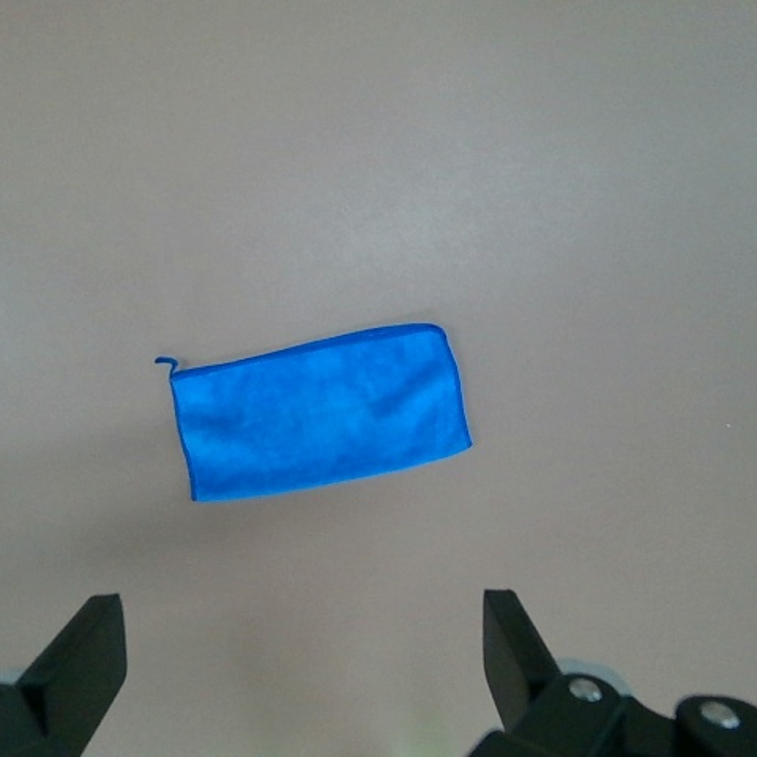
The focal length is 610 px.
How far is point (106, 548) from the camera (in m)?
0.654
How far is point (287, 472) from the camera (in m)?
0.644
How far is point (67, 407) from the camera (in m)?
0.636
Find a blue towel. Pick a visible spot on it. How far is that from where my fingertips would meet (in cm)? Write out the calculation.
Where the fingertips would meet: at (304, 603), depth ≈ 16.4 cm
Blue towel: at (363, 402), depth ≈ 63.6 cm
Forward = object depth - fingertip depth = 63.6 - 16.4 = 47.2 cm
Right of the fingertips ≈ 3.1 cm
Down from the fingertips ≈ -3.7 cm
Total distance = √(forward² + right² + down²) = √(47.2² + 3.1² + (-3.7)²) = 47.4 cm
